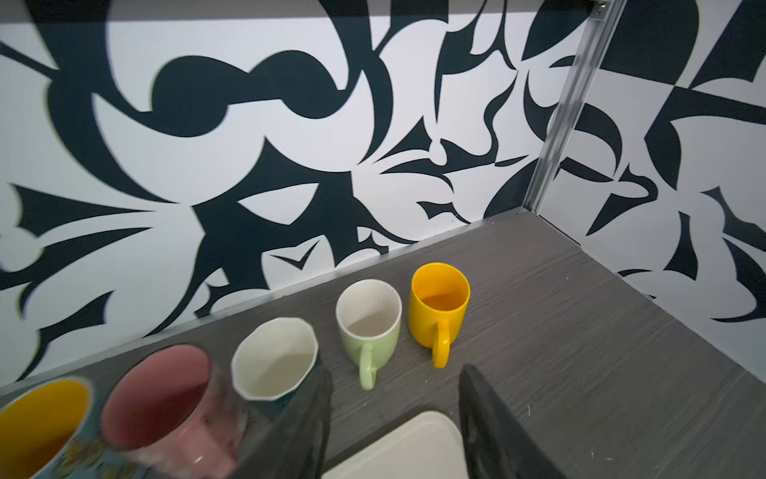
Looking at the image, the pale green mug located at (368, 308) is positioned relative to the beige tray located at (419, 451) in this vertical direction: up.
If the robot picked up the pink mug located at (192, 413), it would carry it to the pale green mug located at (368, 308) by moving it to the right in the frame.
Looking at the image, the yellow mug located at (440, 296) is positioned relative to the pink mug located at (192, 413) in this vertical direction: up.
